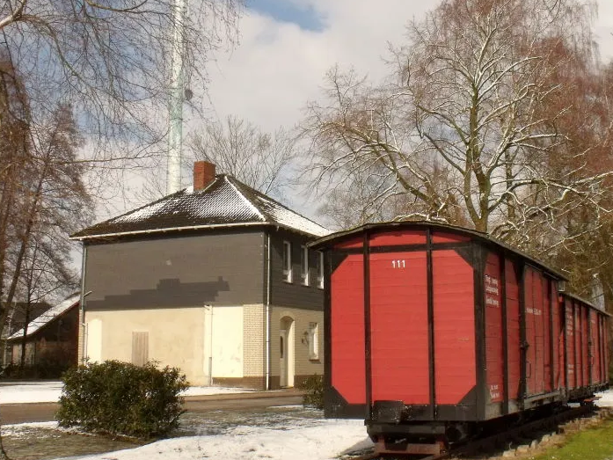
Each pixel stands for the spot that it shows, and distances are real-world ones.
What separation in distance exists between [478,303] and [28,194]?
230 inches

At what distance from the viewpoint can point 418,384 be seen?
10.3 metres

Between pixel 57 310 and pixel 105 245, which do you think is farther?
pixel 57 310

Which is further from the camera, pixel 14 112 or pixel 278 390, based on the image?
pixel 278 390

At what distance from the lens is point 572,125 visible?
2126 cm

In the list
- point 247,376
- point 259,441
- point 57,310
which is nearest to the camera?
point 259,441

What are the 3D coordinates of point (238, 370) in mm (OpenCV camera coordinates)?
(-2506, 5226, 30402)

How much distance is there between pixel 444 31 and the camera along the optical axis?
21.3 m

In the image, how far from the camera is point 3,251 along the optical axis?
36.5 m

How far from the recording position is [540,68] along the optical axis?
20.2 meters

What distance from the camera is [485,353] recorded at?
32.7ft

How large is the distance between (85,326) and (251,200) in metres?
8.66

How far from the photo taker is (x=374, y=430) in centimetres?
1062

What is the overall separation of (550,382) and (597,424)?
4089 millimetres

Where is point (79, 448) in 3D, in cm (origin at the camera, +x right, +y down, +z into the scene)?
(-325, 313, 1186)

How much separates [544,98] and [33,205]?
12.4 meters

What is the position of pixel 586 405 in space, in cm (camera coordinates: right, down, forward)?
(645, 404, 1854)

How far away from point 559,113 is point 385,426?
38.7ft

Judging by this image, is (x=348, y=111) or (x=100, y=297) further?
(x=100, y=297)

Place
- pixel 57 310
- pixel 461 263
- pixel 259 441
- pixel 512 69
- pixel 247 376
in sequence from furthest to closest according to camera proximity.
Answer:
pixel 57 310, pixel 247 376, pixel 512 69, pixel 259 441, pixel 461 263

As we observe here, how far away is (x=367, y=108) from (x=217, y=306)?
13257 mm

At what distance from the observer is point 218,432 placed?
46.9 feet

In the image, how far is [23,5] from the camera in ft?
29.5
